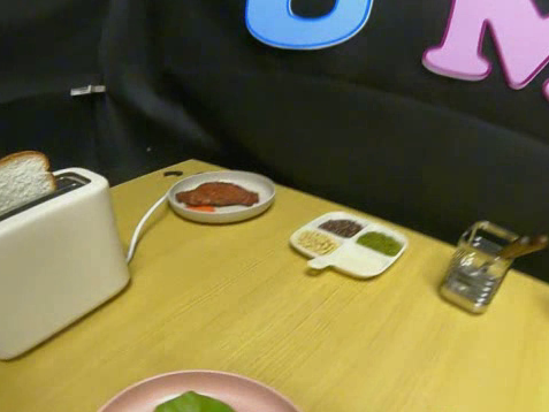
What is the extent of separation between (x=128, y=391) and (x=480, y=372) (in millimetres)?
356

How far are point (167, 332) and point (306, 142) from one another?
52.3 centimetres

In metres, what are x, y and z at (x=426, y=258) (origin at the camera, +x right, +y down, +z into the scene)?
(0.234, 0.088, 0.544)

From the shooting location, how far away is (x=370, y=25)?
0.601 meters

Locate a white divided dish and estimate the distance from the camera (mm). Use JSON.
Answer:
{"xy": [348, 242], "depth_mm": 548}

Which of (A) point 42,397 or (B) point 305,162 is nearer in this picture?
(A) point 42,397

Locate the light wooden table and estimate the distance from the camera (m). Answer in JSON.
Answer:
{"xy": [309, 323], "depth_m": 0.400}

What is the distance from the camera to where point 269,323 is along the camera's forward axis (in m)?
0.400

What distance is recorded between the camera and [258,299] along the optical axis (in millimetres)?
442

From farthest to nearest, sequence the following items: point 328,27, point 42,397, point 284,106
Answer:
1. point 284,106
2. point 328,27
3. point 42,397

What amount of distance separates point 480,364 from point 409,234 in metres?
0.321

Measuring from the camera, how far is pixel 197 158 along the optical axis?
0.977 meters

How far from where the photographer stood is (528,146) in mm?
511

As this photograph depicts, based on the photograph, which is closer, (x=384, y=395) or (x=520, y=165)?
(x=384, y=395)

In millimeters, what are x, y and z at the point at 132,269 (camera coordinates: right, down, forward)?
(-199, 92, 494)

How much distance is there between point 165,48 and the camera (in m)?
0.912

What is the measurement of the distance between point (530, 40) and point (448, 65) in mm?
152

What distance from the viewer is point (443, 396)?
292mm

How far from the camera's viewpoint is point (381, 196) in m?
0.710

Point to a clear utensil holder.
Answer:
(477,267)
